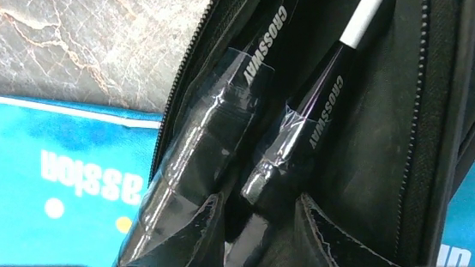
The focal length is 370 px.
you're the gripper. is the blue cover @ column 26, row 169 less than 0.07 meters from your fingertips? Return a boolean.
false
